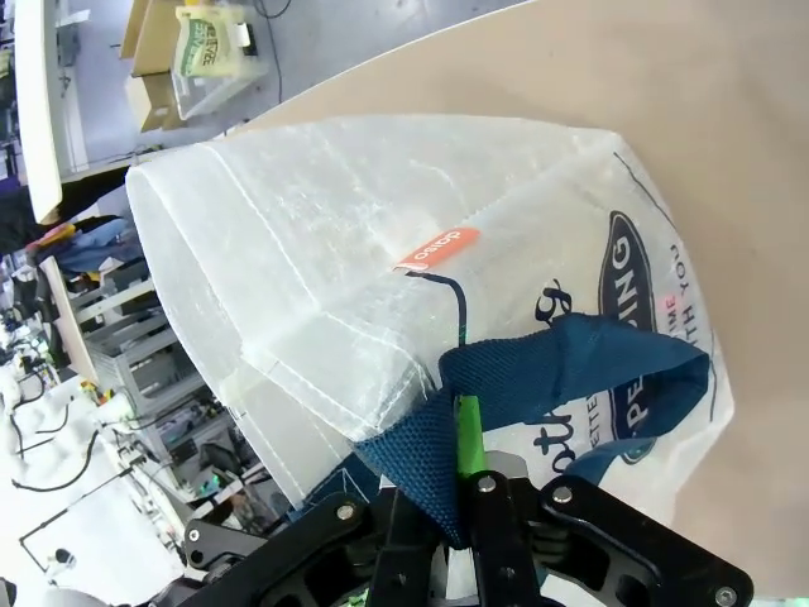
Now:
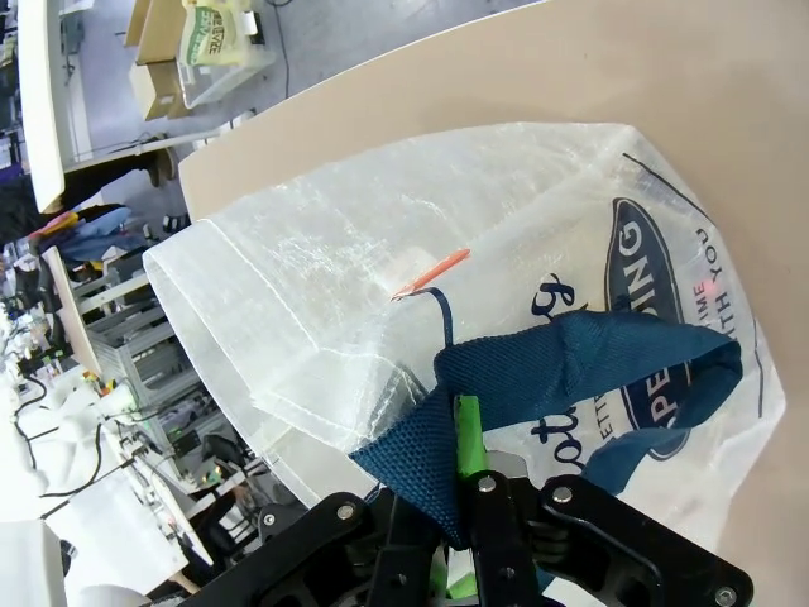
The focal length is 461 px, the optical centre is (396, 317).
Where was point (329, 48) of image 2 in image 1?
[320, 59]
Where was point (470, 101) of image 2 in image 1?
[444, 103]
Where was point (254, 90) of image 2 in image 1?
[247, 101]
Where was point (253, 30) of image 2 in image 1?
[246, 42]
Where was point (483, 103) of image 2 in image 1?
[456, 104]
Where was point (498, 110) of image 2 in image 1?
[470, 111]
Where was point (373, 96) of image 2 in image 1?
[355, 102]
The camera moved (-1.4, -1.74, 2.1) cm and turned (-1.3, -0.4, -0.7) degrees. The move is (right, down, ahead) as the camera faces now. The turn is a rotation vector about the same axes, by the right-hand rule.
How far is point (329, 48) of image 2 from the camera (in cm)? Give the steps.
In image 1: (320, 59)
Lens distortion: too large to triangulate
Depth by eye: about 134.1 cm
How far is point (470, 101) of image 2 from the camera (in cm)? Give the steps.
In image 1: (444, 103)
Lens distortion: too large to triangulate
Depth by eye: about 34.7 cm
